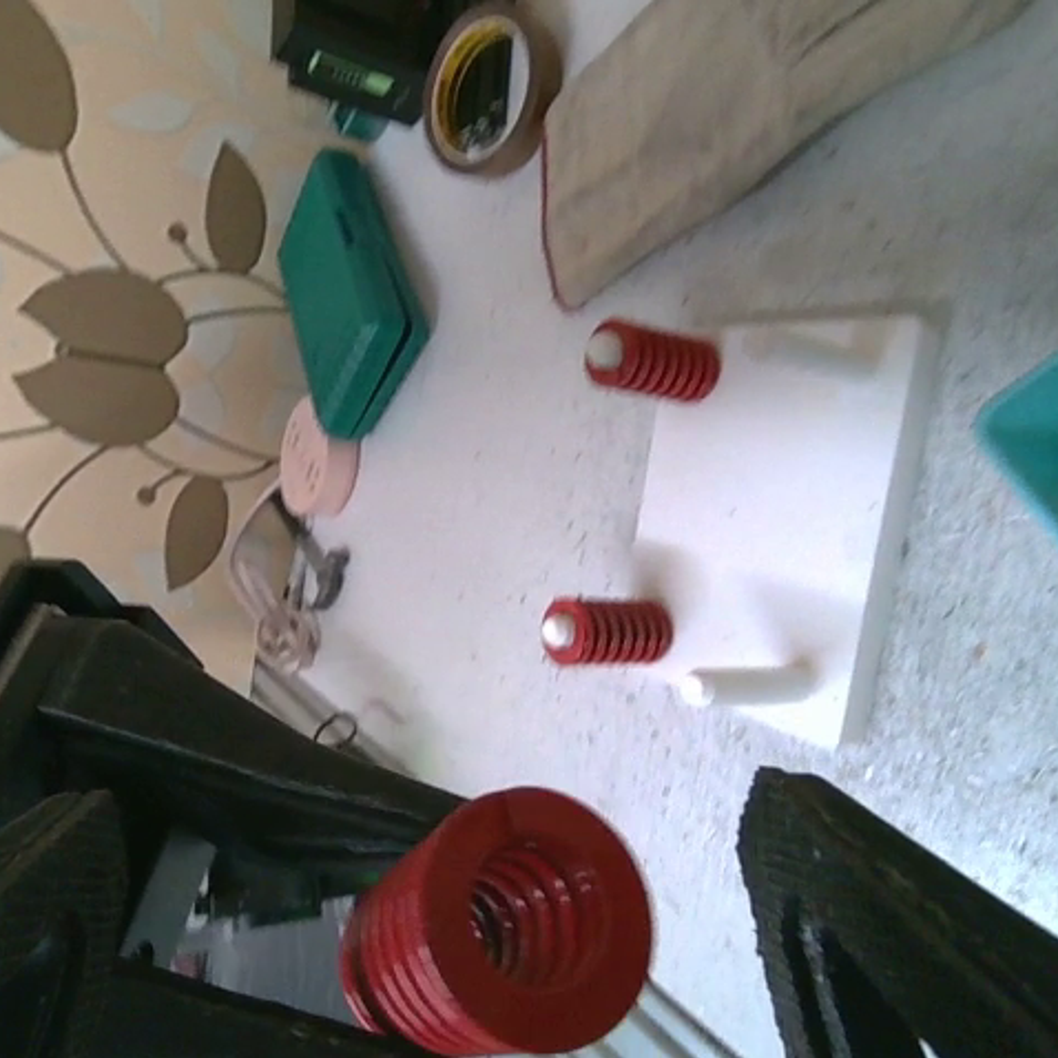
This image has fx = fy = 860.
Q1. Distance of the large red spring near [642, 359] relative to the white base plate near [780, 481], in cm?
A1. Straight line: 7 centimetres.

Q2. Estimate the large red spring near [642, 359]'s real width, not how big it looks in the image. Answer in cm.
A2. About 3 centimetres.

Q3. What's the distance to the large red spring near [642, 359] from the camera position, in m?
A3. The large red spring near [642, 359] sits about 0.35 metres away.

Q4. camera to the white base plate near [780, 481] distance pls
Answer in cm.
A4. 34 centimetres.

